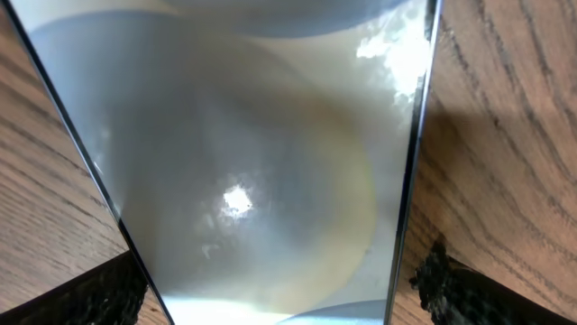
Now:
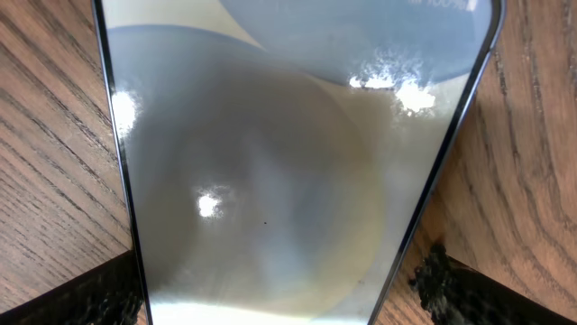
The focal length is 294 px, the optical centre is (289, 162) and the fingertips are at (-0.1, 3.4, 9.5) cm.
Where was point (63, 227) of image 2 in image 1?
[78, 234]
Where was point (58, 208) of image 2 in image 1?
[68, 216]
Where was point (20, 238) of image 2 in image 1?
[44, 251]
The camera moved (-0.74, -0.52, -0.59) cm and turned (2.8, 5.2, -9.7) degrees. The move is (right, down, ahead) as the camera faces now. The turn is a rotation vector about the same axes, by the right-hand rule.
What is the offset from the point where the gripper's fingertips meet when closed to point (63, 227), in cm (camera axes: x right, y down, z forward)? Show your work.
Match in image 1: (78, 234)
Lens distortion: small
Corrected for the turn = (78, 234) rotated by (-2.8, -5.2, 9.7) degrees = (21, 213)
Disparity in x = 21 - 63 = -42 px
Pixels from centre = 21 - 289 = -268 px
Depth = (focal length · move right - pixels from centre · move ahead) / disparity = (294 · (-0.74) - (-268) · (-0.59)) / (-42) = (-217.56 - 158.12) / (-42) = -375.68 / (-42) = 8.9 cm
Right of the camera = (x - centre x) · depth / focal length = (63 - 289) · 8.9 / 294 = -6.8 cm
Down from the camera = (y - centre y) · depth / focal length = (227 - 162) · 8.9 / 294 = 2.0 cm
From the fingertips = (right, down, depth) - fingertips = (-6.8, 2.0, 8.9) - (-0.1, 3.4, 9.5) = (-6.7, -1.4, -0.6) cm
Would closing now pinch that exact spot? no
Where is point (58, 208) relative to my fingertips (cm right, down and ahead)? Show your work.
Match in image 1: (68, 216)
Lens distortion: small
Corrected for the turn = (68, 216) rotated by (-2.8, -5.2, 9.7) degrees = (13, 192)
Disparity in x = 13 - 58 = -45 px
Pixels from centre = 13 - 289 = -276 px
Depth = (focal length · move right - pixels from centre · move ahead) / disparity = (294 · (-0.74) - (-276) · (-0.59)) / (-45) = (-217.56 - 162.84) / (-45) = -380.4 / (-45) = 8.5 cm
Right of the camera = (x - centre x) · depth / focal length = (58 - 289) · 8.5 / 294 = -6.7 cm
Down from the camera = (y - centre y) · depth / focal length = (208 - 162) · 8.5 / 294 = 1.3 cm
From the fingertips = (right, down, depth) - fingertips = (-6.7, 1.3, 8.5) - (-0.1, 3.4, 9.5) = (-6.6, -2.1, -1.0) cm
Would closing now pinch that exact spot? no
